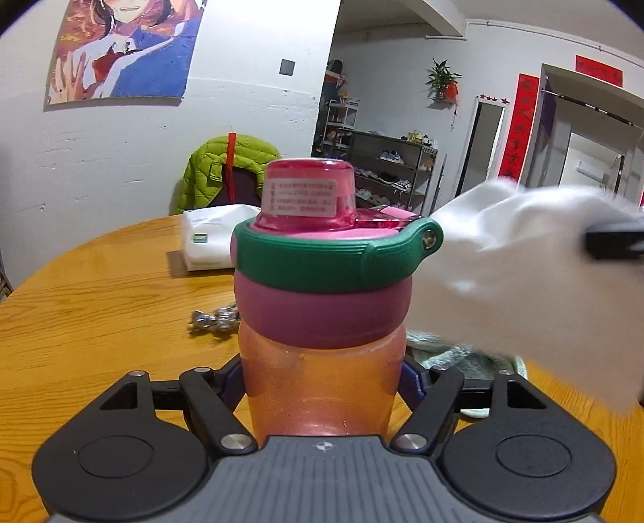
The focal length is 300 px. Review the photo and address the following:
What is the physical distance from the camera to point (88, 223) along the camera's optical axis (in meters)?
1.115

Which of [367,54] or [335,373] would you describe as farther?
[367,54]

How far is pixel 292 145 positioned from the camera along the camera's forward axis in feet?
5.415

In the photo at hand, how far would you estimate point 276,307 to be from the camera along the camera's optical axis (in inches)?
3.19

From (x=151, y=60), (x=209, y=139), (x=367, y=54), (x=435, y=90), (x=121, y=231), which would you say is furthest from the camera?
(x=367, y=54)

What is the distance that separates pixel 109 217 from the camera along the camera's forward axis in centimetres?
117.9

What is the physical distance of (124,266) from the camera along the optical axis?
36.3 centimetres

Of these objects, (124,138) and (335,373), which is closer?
(335,373)

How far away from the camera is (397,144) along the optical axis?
2732mm

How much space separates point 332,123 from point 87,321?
12.050 feet

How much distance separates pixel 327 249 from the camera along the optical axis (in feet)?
0.240

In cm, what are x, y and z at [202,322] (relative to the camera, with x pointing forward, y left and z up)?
(27.9, 12.0, -3.8)

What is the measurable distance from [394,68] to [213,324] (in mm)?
3413

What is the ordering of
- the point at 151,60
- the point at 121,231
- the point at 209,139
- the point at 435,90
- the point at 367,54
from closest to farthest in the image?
the point at 121,231 → the point at 151,60 → the point at 209,139 → the point at 435,90 → the point at 367,54

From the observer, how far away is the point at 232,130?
4.547ft

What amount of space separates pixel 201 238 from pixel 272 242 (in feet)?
1.079

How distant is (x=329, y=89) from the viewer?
122.29 inches

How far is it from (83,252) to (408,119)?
306.0 centimetres

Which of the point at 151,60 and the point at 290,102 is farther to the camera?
the point at 290,102

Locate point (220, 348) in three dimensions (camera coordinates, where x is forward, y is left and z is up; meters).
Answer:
(0.272, 0.099, -0.061)

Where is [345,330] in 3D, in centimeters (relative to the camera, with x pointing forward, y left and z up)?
(8.2, -0.6, -1.3)

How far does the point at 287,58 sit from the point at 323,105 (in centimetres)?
214.8

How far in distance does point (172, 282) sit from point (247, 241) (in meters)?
0.326
